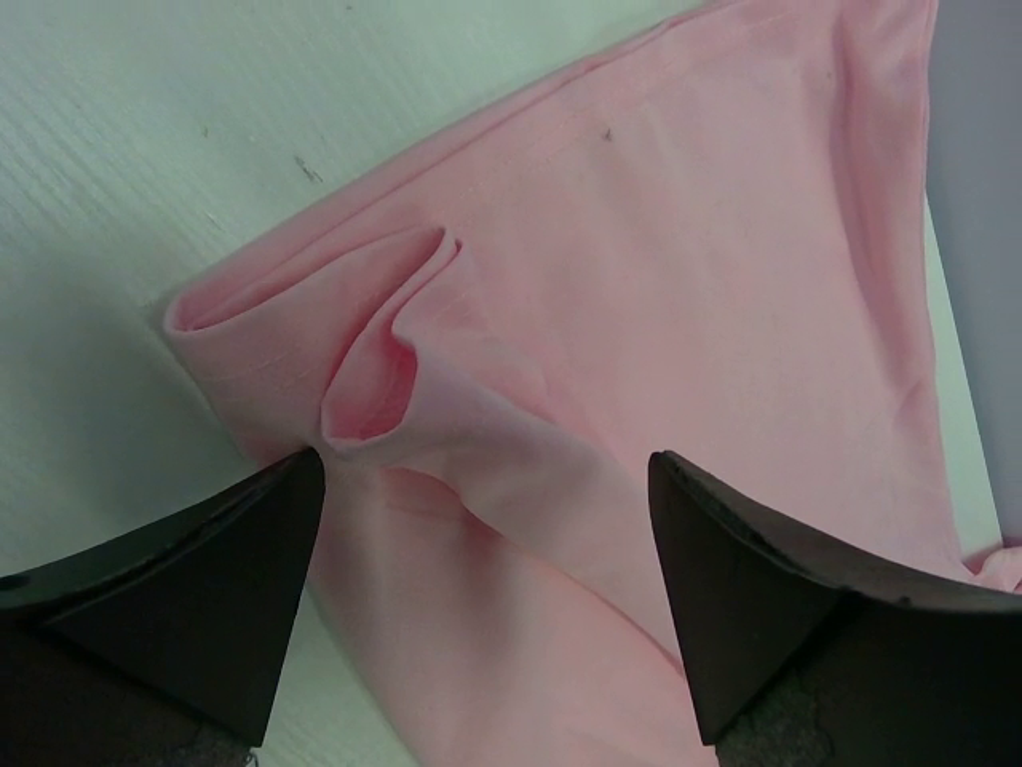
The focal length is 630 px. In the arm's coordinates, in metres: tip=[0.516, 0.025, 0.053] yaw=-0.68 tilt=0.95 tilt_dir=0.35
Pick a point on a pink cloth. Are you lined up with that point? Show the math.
Pink cloth: at (658, 251)
Where the gripper would land if lowered straight down: (467, 456)
Error right in the image ≈ 0.087 m
Error up in the image ≈ 0.058 m
Image right, in the arm's axes = (cos(yaw), sin(yaw)) = (cos(-0.68), sin(-0.68)) = (0.778, -0.629)
Image up, in the arm's axes = (-sin(yaw), cos(yaw)) = (0.629, 0.778)
Move = error right × image right + error up × image up = 0.087 × (0.778, -0.629) + 0.058 × (0.629, 0.778) = (0.104, -0.010) m
Target = tip + move = (0.516, 0.025) + (0.104, -0.010) = (0.620, 0.015) m
Length of the move = √(0.104² + (-0.010)²) = 0.104 m
Lined up (within 0.02 m)? 0.104 ≥ 0.02, so no
